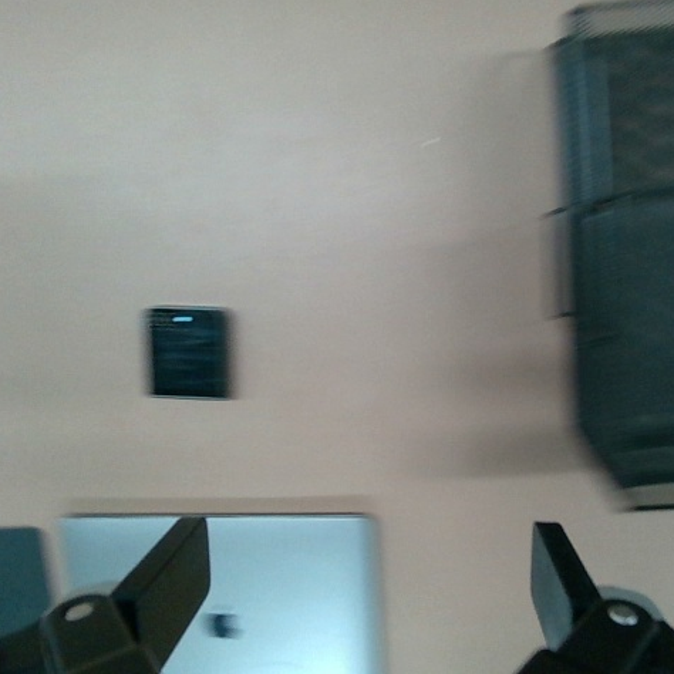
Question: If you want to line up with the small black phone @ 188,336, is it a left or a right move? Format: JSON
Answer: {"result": "left"}

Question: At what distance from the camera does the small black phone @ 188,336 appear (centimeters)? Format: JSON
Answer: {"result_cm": 50.0}

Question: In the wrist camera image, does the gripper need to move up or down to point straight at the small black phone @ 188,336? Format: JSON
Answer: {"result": "up"}

